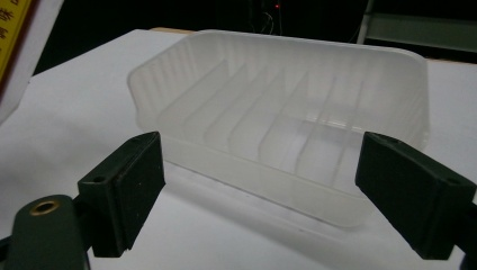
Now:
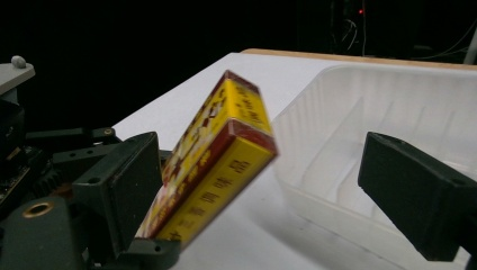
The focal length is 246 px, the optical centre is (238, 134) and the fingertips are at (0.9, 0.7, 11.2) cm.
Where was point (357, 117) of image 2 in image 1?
[218, 77]
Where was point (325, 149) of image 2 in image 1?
[181, 97]
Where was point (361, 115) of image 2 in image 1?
[224, 76]
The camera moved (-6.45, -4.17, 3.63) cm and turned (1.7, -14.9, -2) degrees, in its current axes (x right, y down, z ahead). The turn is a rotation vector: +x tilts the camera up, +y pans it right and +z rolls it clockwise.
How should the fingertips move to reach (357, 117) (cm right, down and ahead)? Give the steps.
In image 1: (218, 77)
Lens distortion: small
Without the rotation = (218, 77) rotated by (-1.7, 14.9, 2) degrees = (284, 84)
Parallax in x = 284 − 357 = -73 px
Pixels from centre = 284 − 238 = 46 px
Depth = (focal length × move right − pixels from centre × move ahead) / parallax = (246 × (-6.45) − 46 × 3.63) / (-73) = (-1586.7 − 166.98) / (-73) = -1753.68 / (-73) = 24.0 cm
Right of the camera = (x − centre x) × depth / focal length = (357 − 238) × 24.0 / 246 = 11.6 cm
Down from the camera = (y − centre y) × depth / focal length = (117 − 134) × 24.0 / 246 = -1.7 cm
Offset = (right, down, depth) − fingertips = (11.6, -1.7, 24.0) − (0.9, 0.7, 11.2) = (10.7, -2.4, 12.8) cm
Between the fingers? no
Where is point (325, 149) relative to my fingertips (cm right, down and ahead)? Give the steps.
In image 1: (181, 97)
Lens distortion: small
Without the rotation = (181, 97) rotated by (-1.7, 14.9, 2) degrees = (247, 104)
Parallax in x = 247 − 325 = -78 px
Pixels from centre = 247 − 238 = 9 px
Depth = (focal length × move right − pixels from centre × move ahead) / parallax = (246 × (-6.45) − 9 × 3.63) / (-78) = (-1586.7 − 32.67) / (-78) = -1619.37 / (-78) = 20.8 cm
Right of the camera ≈ 7.5 cm
Down from the camera ≈ 1.2 cm
Offset = (right, down, depth) − fingertips = (7.5, 1.2, 20.8) − (0.9, 0.7, 11.2) = (6.6, 0.5, 9.6) cm
Between the fingers? no
